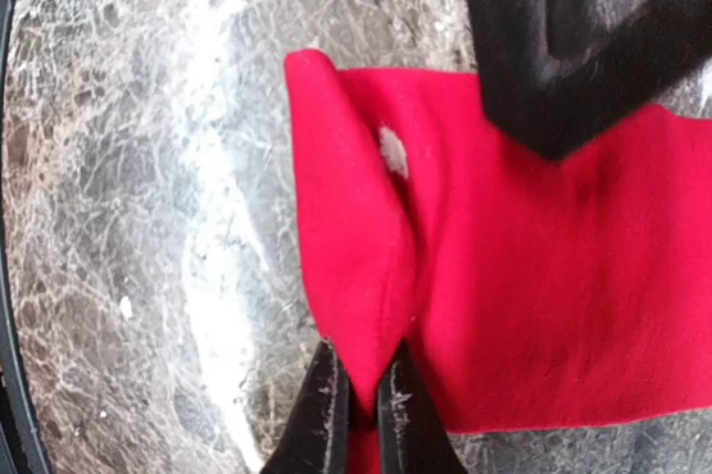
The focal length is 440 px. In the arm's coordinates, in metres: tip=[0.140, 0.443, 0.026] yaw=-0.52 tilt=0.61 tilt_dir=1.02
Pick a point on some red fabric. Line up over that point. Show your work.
Red fabric: pixel (595, 287)
Spot straight below the gripper: (360, 338)
Gap right in the image ≈ 0.054 m
Gap up in the image ≈ 0.011 m
Image right, in the arm's axes = (cos(yaw), sin(yaw)) = (cos(-0.52), sin(-0.52)) = (0.868, -0.497)
Image up, in the arm's axes = (-sin(yaw), cos(yaw)) = (0.497, 0.868)
Move = gap right × image right + gap up × image up = 0.054 × (0.868, -0.497) + 0.011 × (0.497, 0.868) = (0.052, -0.017) m
Goal = tip + move = (0.140, 0.443) + (0.052, -0.017) = (0.192, 0.426) m
Length of the move = √(0.052² + (-0.017)²) = 0.055 m
Lined up before moving (within 0.02 m)? 0.055 ≥ 0.02, so no
